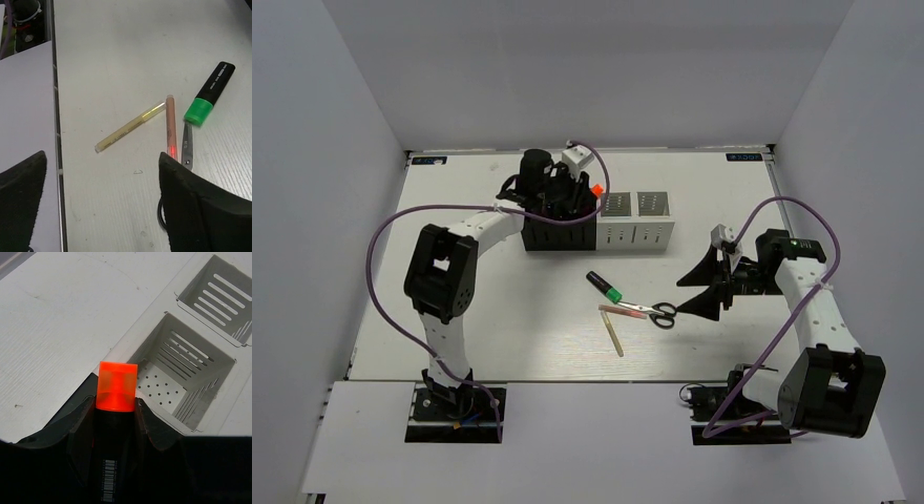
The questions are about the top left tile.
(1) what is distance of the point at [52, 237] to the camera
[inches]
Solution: Approx. 12.8 in
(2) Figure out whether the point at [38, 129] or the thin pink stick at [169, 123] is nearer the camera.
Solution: The thin pink stick at [169, 123]
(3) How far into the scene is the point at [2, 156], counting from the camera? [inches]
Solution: Approx. 15.9 in
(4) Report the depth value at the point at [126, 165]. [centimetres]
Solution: Approx. 34.6 cm
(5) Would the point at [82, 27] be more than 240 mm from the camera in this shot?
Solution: Yep
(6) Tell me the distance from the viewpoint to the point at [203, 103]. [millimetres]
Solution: Approx. 345 mm
